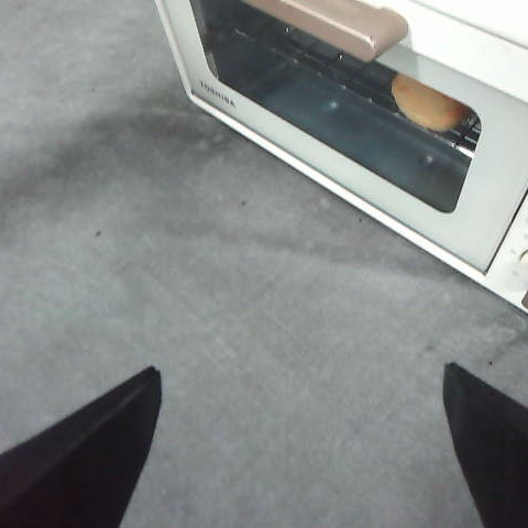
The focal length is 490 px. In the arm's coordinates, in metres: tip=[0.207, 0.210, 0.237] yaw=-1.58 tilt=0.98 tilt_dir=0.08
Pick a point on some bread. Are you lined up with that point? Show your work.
Bread: at (450, 112)
Where the gripper would land if it went straight down: (342, 516)
Gap right in the picture ≈ 0.076 m
Gap up in the picture ≈ 0.192 m
Picture right, in the arm's axes = (cos(yaw), sin(yaw)) = (cos(-1.58), sin(-1.58)) = (-0.009, -1.000)
Picture up, in the arm's axes = (-sin(yaw), cos(yaw)) = (1.000, -0.009)
Move = gap right × picture right + gap up × picture up = 0.076 × (-0.009, -1.000) + 0.192 × (1.000, -0.009) = (0.191, -0.078) m
Target = tip + move = (0.207, 0.210) + (0.191, -0.078) = (0.398, 0.132) m
Distance to move = √(0.191² + (-0.078)²) = 0.206 m
Lined up (within 0.02 m)? 0.206 ≥ 0.02, so no
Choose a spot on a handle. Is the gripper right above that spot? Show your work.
Handle: at (356, 28)
Where the gripper would land if it went straight down: (342, 516)
Gap right in the picture ≈ 0.021 m
Gap up in the picture ≈ 0.170 m
Picture right, in the arm's axes = (cos(yaw), sin(yaw)) = (cos(-1.58), sin(-1.58)) = (-0.009, -1.000)
Picture up, in the arm's axes = (-sin(yaw), cos(yaw)) = (1.000, -0.009)
Move = gap right × picture right + gap up × picture up = 0.021 × (-0.009, -1.000) + 0.170 × (1.000, -0.009) = (0.170, -0.023) m
Target = tip + move = (0.207, 0.210) + (0.170, -0.023) = (0.377, 0.187) m
Distance to move = √(0.170² + (-0.023)²) = 0.172 m
Lined up (within 0.02 m)? 0.172 ≥ 0.02, so no
